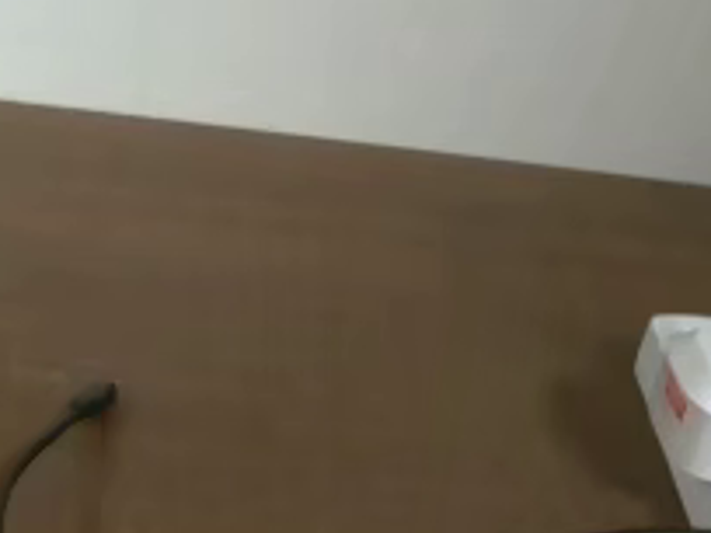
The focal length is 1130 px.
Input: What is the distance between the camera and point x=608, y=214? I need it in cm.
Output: 59.9cm
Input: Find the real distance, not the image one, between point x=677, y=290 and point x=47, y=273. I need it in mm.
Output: 280mm
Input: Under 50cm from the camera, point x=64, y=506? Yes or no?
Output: yes
